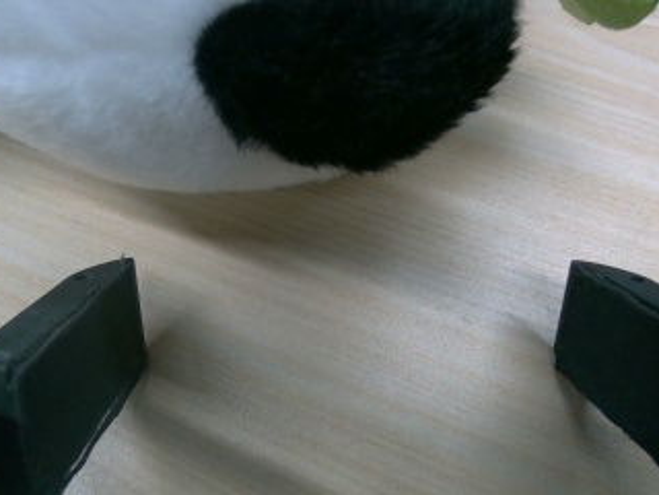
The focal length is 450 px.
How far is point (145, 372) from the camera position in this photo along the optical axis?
0.12 metres

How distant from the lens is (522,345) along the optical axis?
123 mm

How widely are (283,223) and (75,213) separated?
0.218ft

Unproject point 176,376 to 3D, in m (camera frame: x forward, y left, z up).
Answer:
(0.118, 0.041, -0.035)

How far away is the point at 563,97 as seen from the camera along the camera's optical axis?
0.16m

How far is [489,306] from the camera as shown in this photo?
12.7cm

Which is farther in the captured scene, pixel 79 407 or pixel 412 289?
pixel 412 289

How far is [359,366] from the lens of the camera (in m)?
0.12

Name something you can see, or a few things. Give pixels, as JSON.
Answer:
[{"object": "panda", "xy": [184, 85]}]

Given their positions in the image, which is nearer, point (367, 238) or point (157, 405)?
point (157, 405)

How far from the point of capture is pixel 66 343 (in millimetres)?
67

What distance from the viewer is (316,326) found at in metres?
0.12

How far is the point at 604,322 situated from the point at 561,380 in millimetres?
43

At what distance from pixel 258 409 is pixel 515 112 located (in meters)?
0.13

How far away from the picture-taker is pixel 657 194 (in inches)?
5.56

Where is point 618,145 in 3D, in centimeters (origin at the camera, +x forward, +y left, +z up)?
(14.9, -9.4, 3.3)

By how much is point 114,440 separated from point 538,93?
0.558 ft
